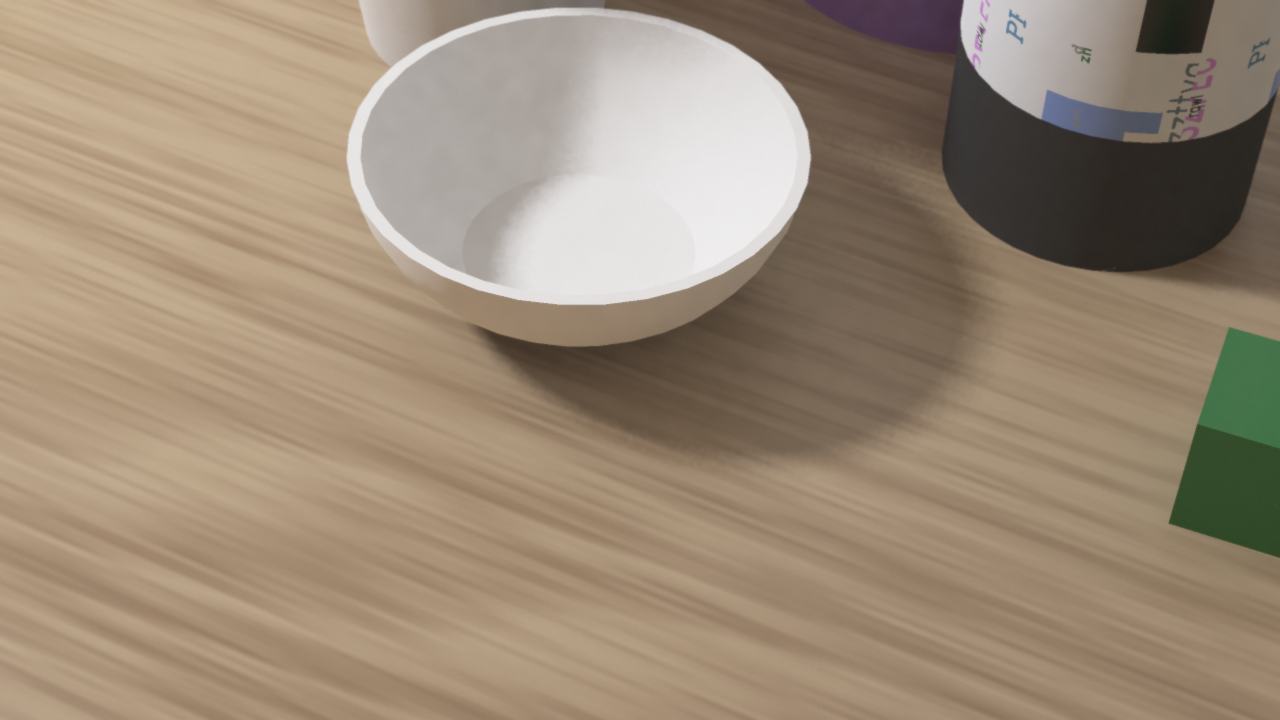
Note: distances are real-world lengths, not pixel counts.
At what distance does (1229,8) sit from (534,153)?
16.8 cm

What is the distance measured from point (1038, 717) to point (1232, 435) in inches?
2.77

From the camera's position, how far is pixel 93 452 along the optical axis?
0.484 m

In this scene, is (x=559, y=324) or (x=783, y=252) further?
(x=783, y=252)

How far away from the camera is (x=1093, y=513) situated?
1.569 feet

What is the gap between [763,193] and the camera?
1.707 ft

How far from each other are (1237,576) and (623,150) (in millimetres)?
180

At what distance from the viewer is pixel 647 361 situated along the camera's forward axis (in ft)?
1.666

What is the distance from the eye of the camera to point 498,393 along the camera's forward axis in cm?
50.0

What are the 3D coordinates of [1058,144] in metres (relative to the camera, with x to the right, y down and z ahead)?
(0.096, -0.049, 0.511)

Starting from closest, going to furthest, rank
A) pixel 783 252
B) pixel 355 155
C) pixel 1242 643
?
pixel 1242 643
pixel 355 155
pixel 783 252

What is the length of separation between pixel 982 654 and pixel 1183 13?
0.145 metres

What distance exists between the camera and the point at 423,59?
52.7 centimetres

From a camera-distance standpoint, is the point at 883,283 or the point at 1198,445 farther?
the point at 883,283

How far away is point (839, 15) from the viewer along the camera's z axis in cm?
59.8

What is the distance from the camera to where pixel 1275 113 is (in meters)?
0.577

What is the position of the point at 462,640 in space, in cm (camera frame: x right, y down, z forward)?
(-3.6, 5.7, 45.0)
